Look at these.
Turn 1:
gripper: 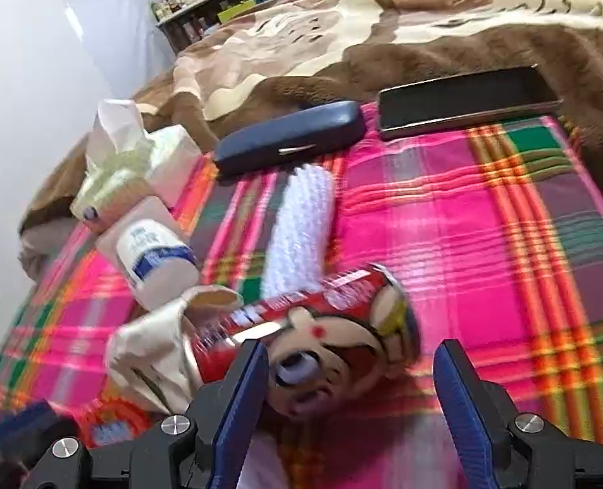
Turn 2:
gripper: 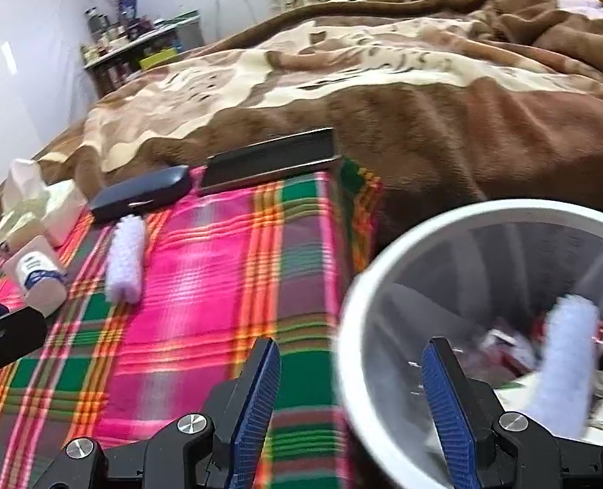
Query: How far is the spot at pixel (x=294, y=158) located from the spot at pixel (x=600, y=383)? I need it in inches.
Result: 13.7 inches
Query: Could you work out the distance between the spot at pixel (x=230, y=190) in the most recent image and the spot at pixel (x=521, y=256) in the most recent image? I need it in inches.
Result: 11.5 inches
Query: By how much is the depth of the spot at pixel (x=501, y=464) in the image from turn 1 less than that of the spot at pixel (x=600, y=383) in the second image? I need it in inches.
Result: 5.1 inches
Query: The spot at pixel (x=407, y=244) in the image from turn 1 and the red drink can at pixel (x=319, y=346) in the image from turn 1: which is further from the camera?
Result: the spot at pixel (x=407, y=244) in the image from turn 1
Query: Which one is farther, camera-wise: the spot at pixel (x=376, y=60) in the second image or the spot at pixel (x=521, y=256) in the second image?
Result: the spot at pixel (x=376, y=60) in the second image
